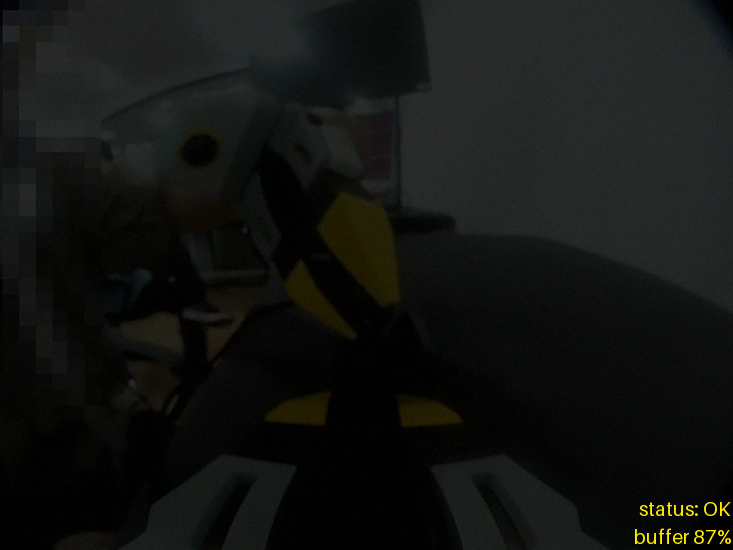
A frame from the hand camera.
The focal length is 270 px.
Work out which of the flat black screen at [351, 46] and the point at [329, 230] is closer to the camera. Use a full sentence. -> Weighing the flat black screen at [351, 46] against the point at [329, 230] for camera distance, the nearer is the point at [329, 230].
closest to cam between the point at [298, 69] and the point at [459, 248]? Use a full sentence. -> Weighing the point at [298, 69] against the point at [459, 248] for camera distance, the nearer is the point at [459, 248].
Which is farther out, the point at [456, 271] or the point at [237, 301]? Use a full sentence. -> Depth comparison of the point at [456, 271] and the point at [237, 301]: the farther is the point at [237, 301].
